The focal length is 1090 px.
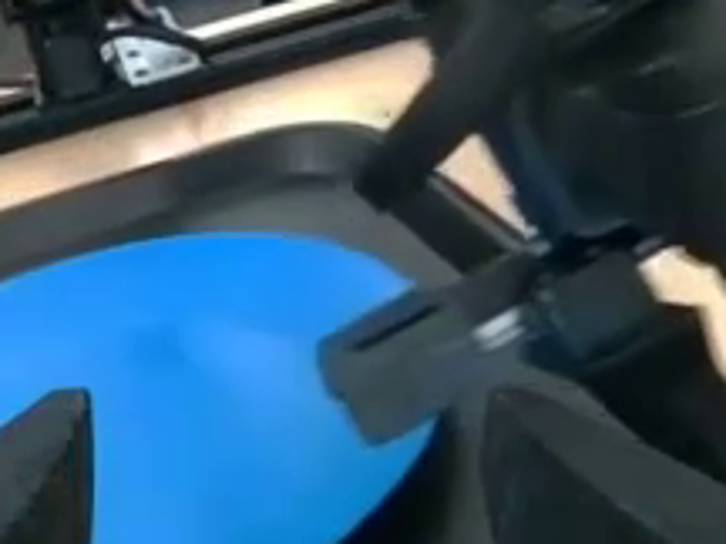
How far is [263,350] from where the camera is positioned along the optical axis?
0.419 metres

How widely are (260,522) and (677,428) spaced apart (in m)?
0.131

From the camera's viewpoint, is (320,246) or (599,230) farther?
(320,246)

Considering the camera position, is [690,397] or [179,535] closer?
[690,397]

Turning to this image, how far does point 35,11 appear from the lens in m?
0.678

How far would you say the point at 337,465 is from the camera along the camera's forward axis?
34.8cm

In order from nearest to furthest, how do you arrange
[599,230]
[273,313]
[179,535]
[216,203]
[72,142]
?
[599,230] → [179,535] → [273,313] → [216,203] → [72,142]

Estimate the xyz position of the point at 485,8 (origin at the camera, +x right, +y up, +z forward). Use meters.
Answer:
(0.025, 0.055, 0.235)

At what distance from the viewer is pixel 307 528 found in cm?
31.4

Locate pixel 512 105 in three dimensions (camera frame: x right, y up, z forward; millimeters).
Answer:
(32, 36, 248)

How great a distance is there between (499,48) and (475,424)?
0.517 ft

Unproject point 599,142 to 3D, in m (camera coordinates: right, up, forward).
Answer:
(0.045, 0.025, 0.226)

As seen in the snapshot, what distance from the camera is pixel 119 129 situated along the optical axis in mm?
691

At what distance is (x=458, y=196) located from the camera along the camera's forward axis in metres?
0.494

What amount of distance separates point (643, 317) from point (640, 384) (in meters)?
0.015

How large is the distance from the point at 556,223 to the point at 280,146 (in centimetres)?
34.8

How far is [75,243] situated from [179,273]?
0.109 m

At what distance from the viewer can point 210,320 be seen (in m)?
0.443

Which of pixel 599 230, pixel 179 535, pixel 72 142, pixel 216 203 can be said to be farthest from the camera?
pixel 72 142

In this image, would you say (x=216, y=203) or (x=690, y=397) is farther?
(x=216, y=203)

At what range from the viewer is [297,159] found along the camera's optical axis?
578mm

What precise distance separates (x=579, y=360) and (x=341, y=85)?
0.463 metres

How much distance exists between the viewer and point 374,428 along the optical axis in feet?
0.793
